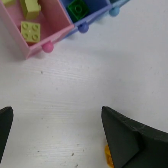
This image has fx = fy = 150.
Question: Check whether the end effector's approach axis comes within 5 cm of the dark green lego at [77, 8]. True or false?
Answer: True.

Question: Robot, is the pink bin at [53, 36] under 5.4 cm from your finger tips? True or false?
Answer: False.

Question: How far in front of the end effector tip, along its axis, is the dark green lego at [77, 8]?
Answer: 20.8 cm.

